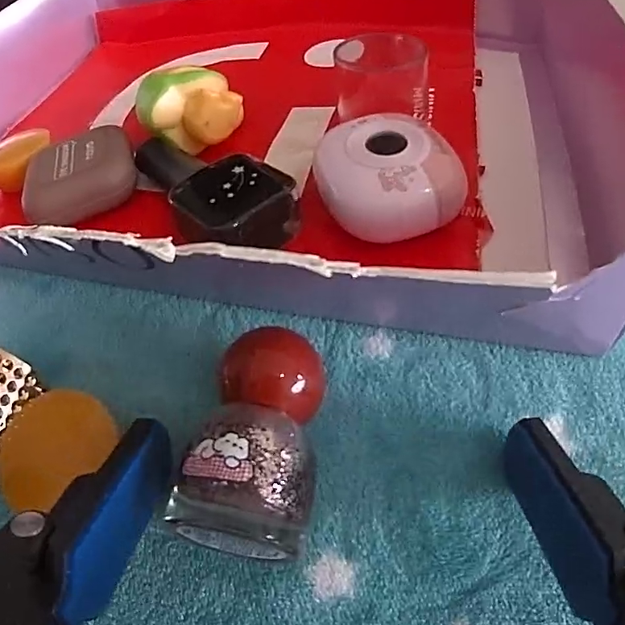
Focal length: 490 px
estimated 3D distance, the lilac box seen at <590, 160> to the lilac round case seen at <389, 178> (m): 0.081
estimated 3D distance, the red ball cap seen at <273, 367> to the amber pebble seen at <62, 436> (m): 0.058
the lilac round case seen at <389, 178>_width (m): 0.045
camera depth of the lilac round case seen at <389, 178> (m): 0.144
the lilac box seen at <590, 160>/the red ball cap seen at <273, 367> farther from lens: lilac box
